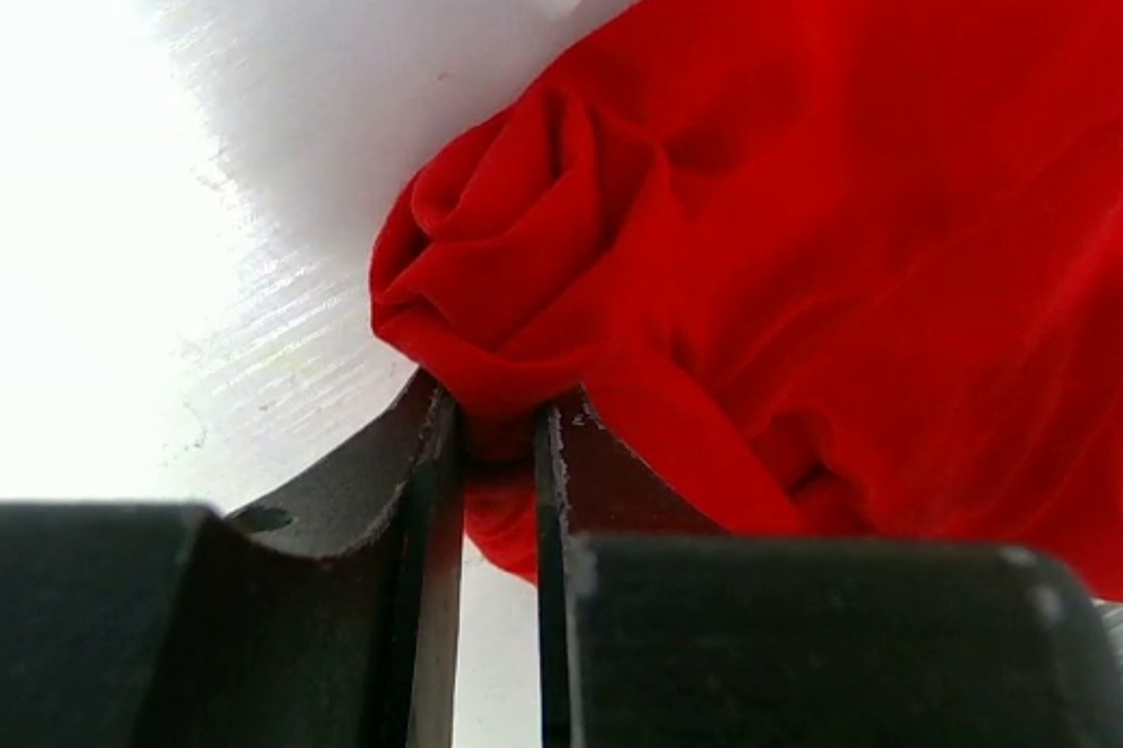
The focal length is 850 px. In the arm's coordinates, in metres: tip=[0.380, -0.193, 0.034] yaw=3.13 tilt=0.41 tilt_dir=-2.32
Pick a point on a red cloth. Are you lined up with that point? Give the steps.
Red cloth: pixel (493, 406)
Where the gripper would land: (509, 366)
Offset right in the image ≈ -0.006 m
Offset up in the image ≈ 0.004 m
Image right, in the arm's axes = (cos(yaw), sin(yaw)) = (cos(3.13), sin(3.13)) = (-1.000, 0.012)
Image up, in the arm's axes = (-sin(yaw), cos(yaw)) = (-0.012, -1.000)
Move = offset right × image right + offset up × image up = -0.006 × (-1.000, 0.012) + 0.004 × (-0.012, -1.000) = (0.006, -0.004) m
New position = tip + move = (0.380, -0.193) + (0.006, -0.004) = (0.386, -0.197) m
Length of the move = √(0.006² + (-0.004)²) = 0.007 m
Lined up (within 0.02 m)? 0.007 < 0.02, so yes
